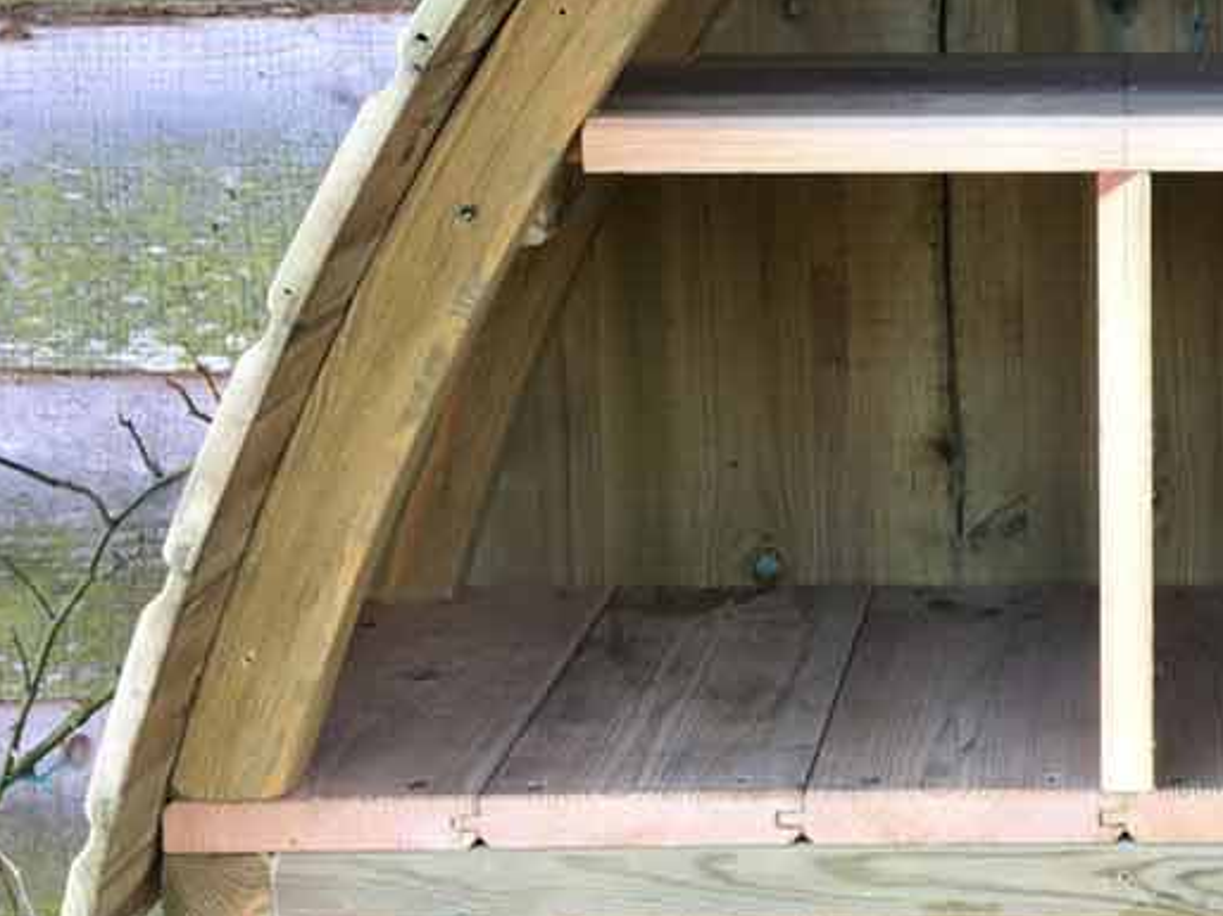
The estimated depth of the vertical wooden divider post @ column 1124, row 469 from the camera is 101.9 cm.
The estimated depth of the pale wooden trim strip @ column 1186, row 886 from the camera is 102.9 cm.
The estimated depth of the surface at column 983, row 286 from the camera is 127.4 cm.
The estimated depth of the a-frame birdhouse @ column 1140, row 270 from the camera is 100.5 cm.
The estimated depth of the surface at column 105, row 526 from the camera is 132.6 cm.
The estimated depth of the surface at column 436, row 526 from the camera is 120.1 cm.
